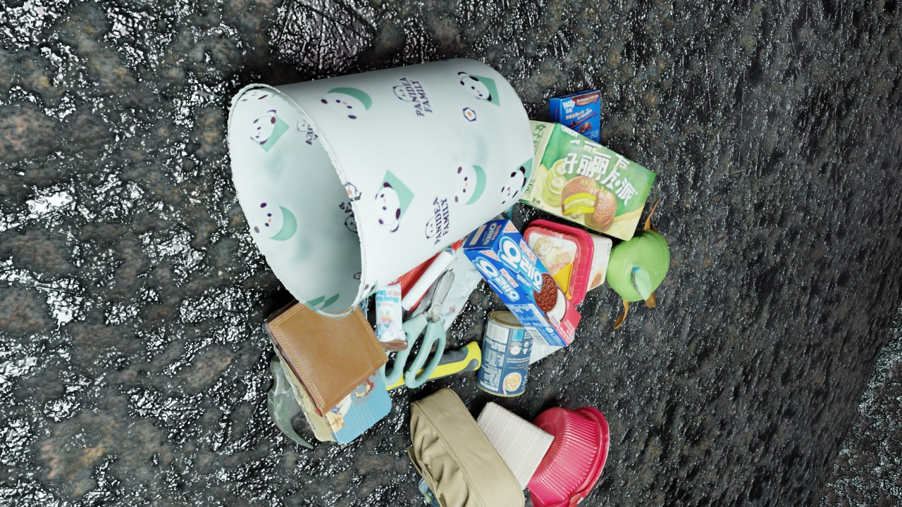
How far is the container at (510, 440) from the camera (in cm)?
98.5
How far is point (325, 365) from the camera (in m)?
0.687
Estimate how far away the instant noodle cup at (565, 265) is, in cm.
97.9
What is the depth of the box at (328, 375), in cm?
74.8
